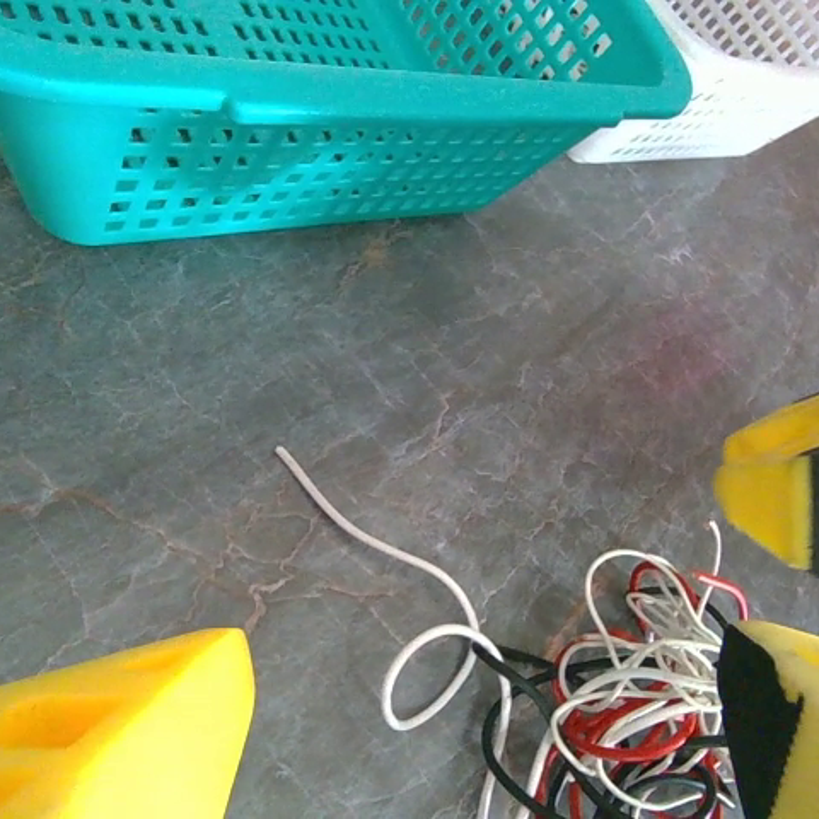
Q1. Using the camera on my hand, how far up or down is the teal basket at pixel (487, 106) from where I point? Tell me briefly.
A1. Estimate: 6.7 cm up.

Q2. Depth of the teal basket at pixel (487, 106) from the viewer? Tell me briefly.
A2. Maybe 19.4 cm.

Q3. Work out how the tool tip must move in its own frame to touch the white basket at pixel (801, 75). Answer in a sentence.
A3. Move 15.7 cm right, 7.8 cm up and 30.3 cm forward.

